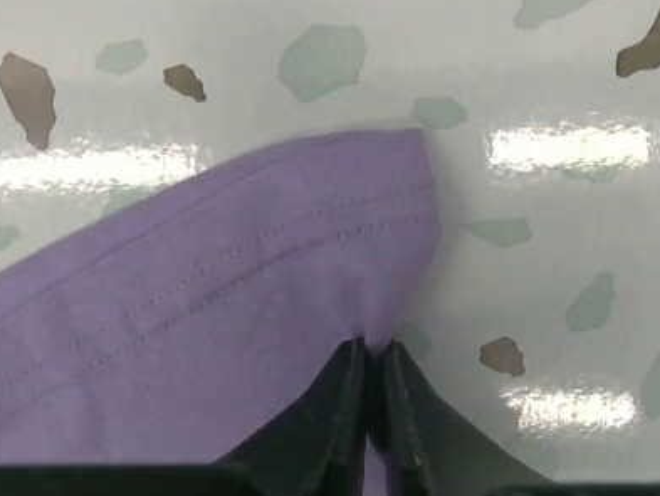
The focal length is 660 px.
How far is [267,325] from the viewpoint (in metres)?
0.15

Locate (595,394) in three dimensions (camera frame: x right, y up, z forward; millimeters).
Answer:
(61, -34, 147)

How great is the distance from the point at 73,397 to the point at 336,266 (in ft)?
0.23

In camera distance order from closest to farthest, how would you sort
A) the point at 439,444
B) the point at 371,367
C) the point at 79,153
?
the point at 439,444, the point at 371,367, the point at 79,153

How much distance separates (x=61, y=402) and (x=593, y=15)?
0.483ft

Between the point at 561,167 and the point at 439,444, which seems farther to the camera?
the point at 561,167

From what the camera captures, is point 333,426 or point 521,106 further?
point 521,106

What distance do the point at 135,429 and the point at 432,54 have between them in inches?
4.31

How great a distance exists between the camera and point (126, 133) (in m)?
0.15

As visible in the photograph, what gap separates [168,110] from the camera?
0.15 metres

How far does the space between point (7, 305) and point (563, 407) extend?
0.430 ft

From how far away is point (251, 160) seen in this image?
0.478 feet

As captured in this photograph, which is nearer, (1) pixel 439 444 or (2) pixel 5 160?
(1) pixel 439 444

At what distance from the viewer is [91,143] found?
15.1 centimetres

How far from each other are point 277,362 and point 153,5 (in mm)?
82

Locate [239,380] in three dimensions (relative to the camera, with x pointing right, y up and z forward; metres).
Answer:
(-0.021, -0.031, 0.154)

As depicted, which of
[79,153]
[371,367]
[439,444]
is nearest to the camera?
[439,444]

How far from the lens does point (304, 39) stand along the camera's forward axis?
14.2cm

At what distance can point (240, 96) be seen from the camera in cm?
14.5

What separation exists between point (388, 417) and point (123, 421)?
0.285 feet

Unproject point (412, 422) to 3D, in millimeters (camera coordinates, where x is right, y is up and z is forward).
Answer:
(12, -25, 92)

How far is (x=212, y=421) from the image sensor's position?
0.16m

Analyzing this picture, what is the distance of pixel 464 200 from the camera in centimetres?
14.3
